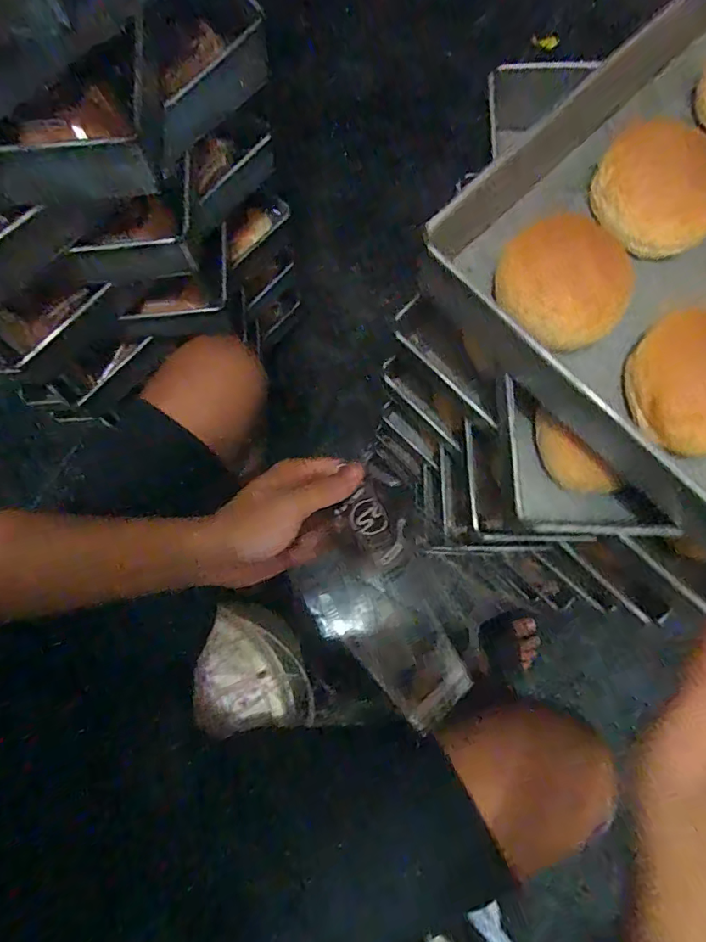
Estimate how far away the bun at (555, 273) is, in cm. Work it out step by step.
Edges: (511, 238), (614, 328)
Physical span ≈ 9.7 cm
Span in pixels = sqrt((614 - 511)^2 + (328 - 238)^2) = 137 px
Focal length ≈ 490 px
Distance = focal length * physical span / span in pixels = 490 * 9.7 / 137 = 34.7 cm
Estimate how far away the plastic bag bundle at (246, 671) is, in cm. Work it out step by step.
Edges: (228, 603), (228, 737)
Physical span ≈ 15.5 cm
Span in pixels = 737 - 603 = 134 px
Distance = focal length * physical span / span in pixels = 490 * 15.5 / 134 = 56.7 cm
